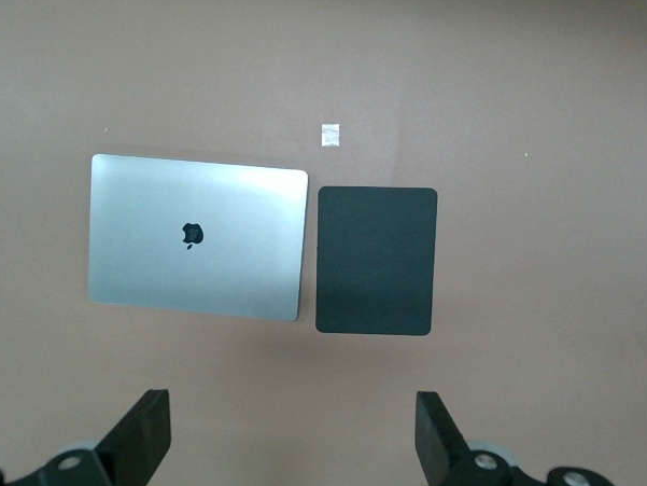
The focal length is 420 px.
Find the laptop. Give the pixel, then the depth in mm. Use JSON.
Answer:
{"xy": [196, 236], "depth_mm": 582}

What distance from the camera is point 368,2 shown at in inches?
21.69

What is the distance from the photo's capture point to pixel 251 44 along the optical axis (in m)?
0.56

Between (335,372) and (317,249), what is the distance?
0.593 feet

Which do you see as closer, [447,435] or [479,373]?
[447,435]

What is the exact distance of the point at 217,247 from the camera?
58.2cm

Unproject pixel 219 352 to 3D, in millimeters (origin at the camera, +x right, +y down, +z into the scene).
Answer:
(-152, 160, 607)

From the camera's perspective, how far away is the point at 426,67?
21.91 inches

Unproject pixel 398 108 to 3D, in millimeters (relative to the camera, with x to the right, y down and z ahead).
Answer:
(102, -182, 563)

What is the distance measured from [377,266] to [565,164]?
0.948ft

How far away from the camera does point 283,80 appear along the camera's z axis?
1.854 feet

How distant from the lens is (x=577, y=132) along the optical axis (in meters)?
0.56

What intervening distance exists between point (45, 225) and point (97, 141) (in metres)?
0.15

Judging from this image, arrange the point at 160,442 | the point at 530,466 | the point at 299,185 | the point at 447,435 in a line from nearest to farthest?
the point at 447,435, the point at 160,442, the point at 299,185, the point at 530,466

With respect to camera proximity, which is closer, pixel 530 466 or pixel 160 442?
pixel 160 442

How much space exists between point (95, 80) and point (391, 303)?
0.52 meters

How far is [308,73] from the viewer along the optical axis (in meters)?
0.56

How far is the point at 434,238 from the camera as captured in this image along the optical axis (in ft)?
1.90
